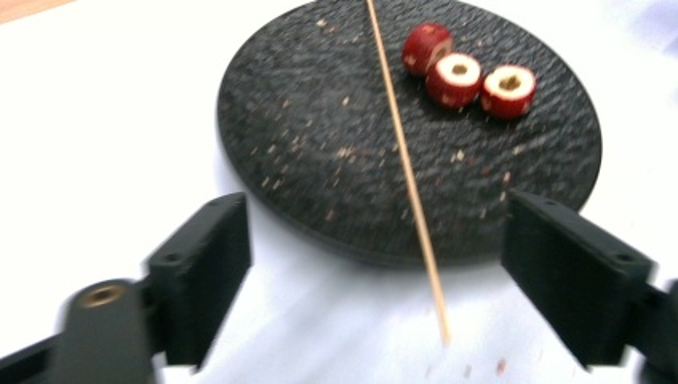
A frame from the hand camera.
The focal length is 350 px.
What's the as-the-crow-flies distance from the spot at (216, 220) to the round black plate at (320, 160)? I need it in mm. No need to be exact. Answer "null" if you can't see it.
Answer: 104 mm
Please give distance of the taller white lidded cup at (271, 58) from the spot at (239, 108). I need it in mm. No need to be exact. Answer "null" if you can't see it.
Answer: null
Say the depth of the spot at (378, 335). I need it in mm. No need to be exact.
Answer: 147 mm
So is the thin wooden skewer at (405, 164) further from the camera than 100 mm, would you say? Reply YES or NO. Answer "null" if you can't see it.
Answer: YES
